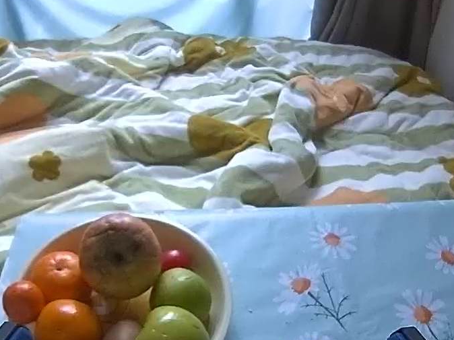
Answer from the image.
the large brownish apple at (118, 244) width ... 3 inches
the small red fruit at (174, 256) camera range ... 16 inches
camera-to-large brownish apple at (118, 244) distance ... 13 inches
